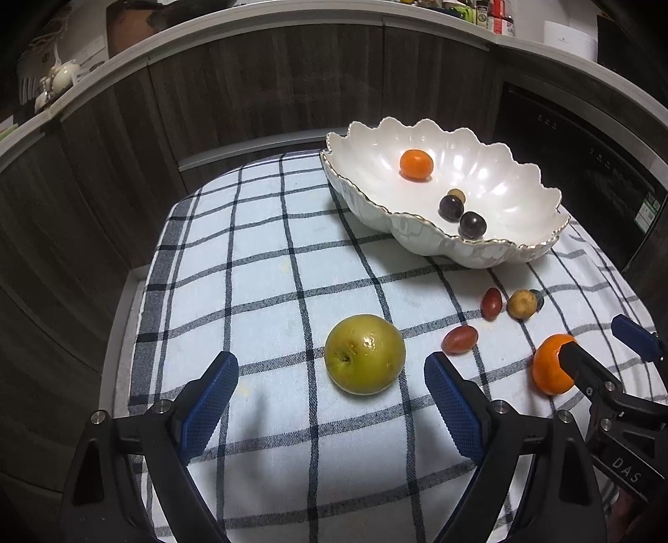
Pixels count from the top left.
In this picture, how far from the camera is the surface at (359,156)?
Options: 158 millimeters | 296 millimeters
296 millimeters
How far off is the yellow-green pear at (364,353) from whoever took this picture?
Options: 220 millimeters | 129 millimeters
129 millimeters
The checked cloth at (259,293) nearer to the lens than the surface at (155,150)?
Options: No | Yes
Yes
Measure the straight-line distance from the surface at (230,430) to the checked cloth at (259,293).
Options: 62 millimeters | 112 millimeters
112 millimeters
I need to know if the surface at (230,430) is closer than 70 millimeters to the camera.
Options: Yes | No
No
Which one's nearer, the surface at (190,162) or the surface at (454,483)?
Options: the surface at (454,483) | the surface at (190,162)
the surface at (454,483)
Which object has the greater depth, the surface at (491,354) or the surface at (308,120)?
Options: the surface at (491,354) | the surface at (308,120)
the surface at (308,120)
